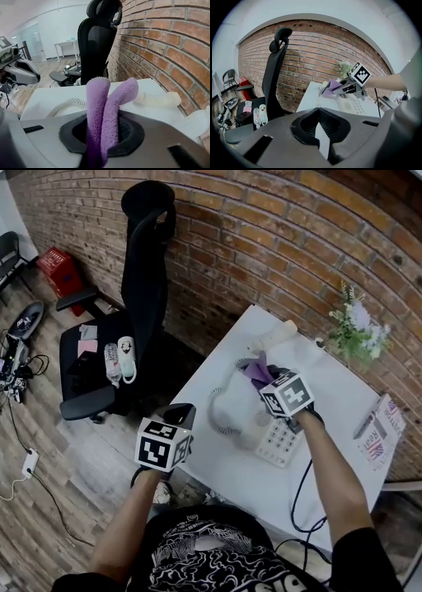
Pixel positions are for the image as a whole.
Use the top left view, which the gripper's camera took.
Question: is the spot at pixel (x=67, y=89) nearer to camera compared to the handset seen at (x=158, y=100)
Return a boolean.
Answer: false

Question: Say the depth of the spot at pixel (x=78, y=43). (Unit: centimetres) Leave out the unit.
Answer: 24.8

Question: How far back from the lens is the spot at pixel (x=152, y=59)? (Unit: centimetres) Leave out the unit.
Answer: 28.5

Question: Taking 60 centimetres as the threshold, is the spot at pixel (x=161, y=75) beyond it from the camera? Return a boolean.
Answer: false

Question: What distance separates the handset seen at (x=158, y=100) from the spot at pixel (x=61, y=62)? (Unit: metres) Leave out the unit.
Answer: 2.849

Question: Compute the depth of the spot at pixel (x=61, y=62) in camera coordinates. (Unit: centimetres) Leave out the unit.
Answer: 213.4

